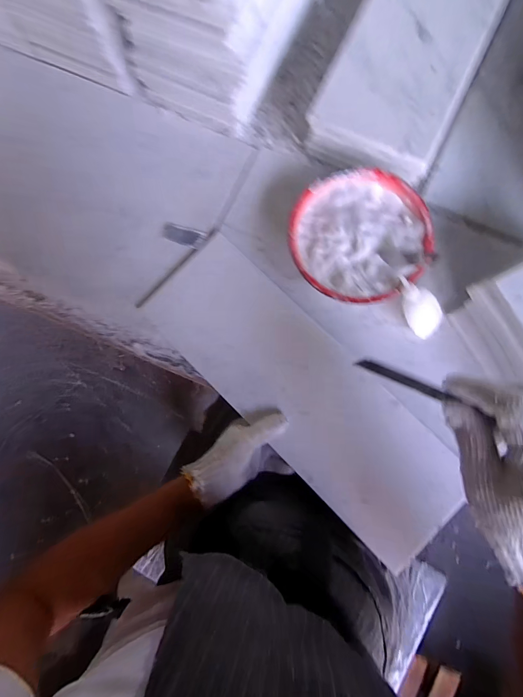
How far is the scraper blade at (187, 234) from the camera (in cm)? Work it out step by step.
Edge pixels: (162, 229), (205, 241)
True size: about 6.2 cm
Size in the image = sqrt((205 - 162)^2 + (241 - 229)^2) = 45 px
Focal length: about 310 px
Distance from the camera = focal length * true size / size in the image = 310 * 6.2 / 45 = 42.7 cm
